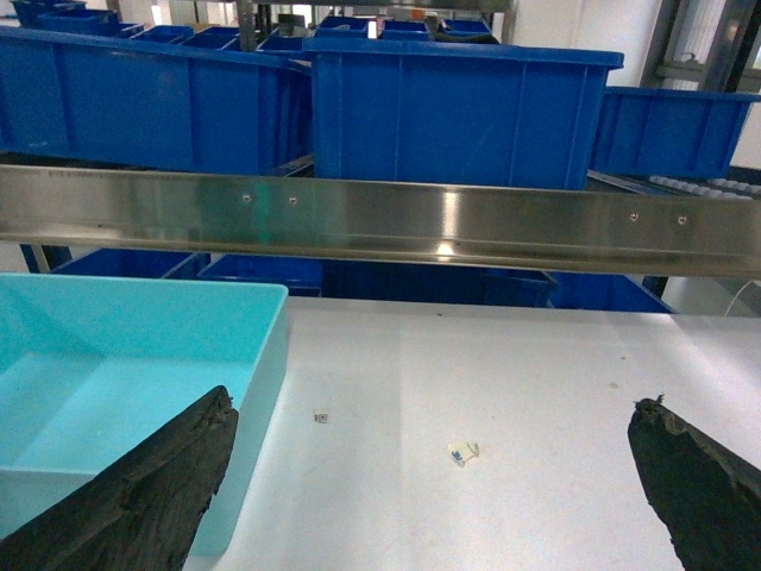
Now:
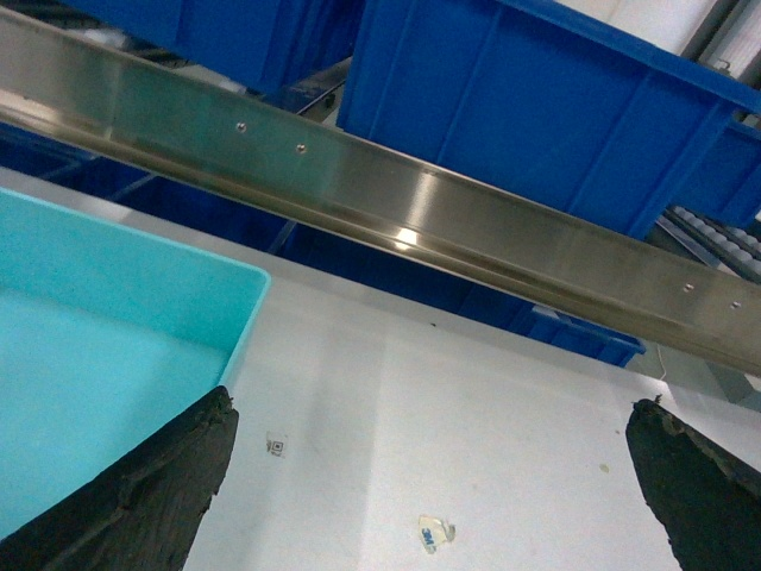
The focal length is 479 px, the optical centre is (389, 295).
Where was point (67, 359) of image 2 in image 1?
[156, 391]
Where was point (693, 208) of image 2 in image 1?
[665, 172]
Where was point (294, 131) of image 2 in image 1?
[282, 188]
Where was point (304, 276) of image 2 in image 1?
[325, 304]
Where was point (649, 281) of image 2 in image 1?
[599, 221]
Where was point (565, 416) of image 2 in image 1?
[570, 356]
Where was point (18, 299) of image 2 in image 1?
[116, 361]
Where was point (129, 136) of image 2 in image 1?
[174, 231]
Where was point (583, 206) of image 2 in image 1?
[520, 179]
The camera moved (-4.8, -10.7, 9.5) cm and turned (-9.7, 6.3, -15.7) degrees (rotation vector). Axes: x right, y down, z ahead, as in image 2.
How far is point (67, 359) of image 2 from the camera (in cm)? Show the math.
In image 1: (156, 391)
Lens distortion: small
Corrected for the turn = (156, 391) rotated by (9.7, -6.3, 15.7) degrees = (82, 236)
Parallax in y = 236 − 359 = -123 px
Pixels from centre = 236 − 295 = -59 px
Depth = (focal length × move down − pixels from centre × move ahead) / parallax = (479 × (-10.7) − (-59) × 9.5) / (-123) = (-5125.3 − (-560.5)) / (-123) = -4564.8 / (-123) = 37.1 cm
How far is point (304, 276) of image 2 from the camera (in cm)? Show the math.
In image 1: (325, 304)
Lens distortion: small
Corrected for the turn = (325, 304) rotated by (9.7, -6.3, 15.7) degrees = (281, 197)
Parallax in y = 197 − 276 = -79 px
Pixels from centre = 197 − 295 = -98 px
Depth = (focal length × move down − pixels from centre × move ahead) / parallax = (479 × (-10.7) − (-98) × 9.5) / (-79) = (-5125.3 − (-931)) / (-79) = -4194.3 / (-79) = 53.1 cm
